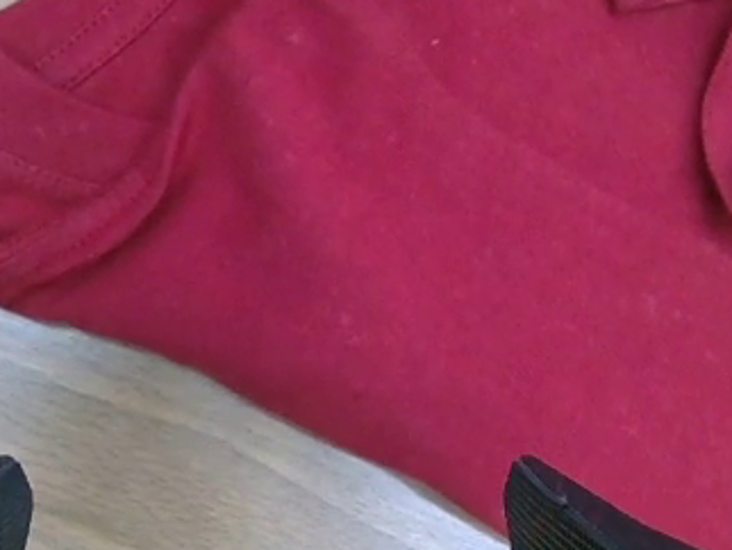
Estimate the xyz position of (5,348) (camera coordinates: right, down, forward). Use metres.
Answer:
(-0.089, 0.018, 0.213)

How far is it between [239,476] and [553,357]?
0.09m

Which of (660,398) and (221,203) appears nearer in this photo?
(221,203)

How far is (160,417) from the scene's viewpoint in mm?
222

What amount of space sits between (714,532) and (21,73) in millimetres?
216

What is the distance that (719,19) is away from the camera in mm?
258

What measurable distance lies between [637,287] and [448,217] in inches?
2.23

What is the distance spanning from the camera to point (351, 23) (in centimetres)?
21.6

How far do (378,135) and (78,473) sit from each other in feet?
0.37

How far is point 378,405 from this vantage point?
0.684 ft

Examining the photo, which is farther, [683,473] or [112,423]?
[683,473]

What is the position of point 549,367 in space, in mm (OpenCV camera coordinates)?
(46, 24, 229)

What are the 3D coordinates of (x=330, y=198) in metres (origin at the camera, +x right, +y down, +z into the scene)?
(-0.008, -0.017, 0.209)

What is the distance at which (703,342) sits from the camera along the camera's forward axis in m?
0.25

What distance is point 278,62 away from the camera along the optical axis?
21.5 cm

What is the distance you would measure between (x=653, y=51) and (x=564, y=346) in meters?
0.09

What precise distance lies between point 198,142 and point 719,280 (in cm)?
14.3

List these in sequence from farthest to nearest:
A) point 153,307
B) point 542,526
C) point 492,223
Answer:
point 492,223 > point 153,307 > point 542,526

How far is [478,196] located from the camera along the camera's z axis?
228mm

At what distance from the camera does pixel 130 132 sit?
22.0 centimetres

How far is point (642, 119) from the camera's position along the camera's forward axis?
9.76 inches

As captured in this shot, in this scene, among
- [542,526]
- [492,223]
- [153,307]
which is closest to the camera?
[542,526]
